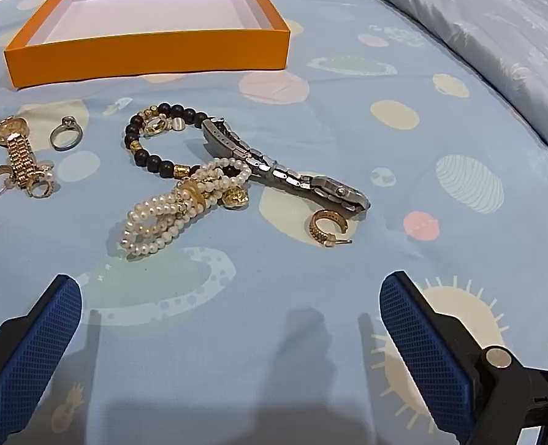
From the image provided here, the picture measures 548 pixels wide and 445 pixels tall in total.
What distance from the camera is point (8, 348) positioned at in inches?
2.62

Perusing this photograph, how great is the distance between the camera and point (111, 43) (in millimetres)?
217

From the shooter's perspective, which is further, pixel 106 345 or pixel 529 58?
pixel 529 58

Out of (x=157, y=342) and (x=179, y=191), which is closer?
(x=157, y=342)

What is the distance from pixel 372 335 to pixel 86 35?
323 millimetres

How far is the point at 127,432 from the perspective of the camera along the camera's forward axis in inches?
4.26

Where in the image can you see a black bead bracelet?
[160,143]

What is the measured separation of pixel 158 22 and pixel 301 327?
0.301 m

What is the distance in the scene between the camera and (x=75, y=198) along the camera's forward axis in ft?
0.547

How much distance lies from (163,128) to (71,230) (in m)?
0.082

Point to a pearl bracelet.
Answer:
[176,214]

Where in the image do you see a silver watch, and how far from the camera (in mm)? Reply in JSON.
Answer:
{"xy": [283, 171], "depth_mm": 182}

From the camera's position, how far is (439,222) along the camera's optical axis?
184 mm

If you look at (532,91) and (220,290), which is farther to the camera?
(532,91)

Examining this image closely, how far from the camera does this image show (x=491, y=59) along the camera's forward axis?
284 mm

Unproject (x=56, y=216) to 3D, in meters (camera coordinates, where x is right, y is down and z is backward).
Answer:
(-0.102, 0.000, -0.159)

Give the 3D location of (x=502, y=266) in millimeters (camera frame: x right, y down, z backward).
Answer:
(118, 26, -170)

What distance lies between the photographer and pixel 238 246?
16.3cm

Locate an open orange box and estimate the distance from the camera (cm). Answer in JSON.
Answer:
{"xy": [148, 57], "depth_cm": 23.2}

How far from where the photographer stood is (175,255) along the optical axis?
0.155 m

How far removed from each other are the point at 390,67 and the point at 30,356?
0.310 m
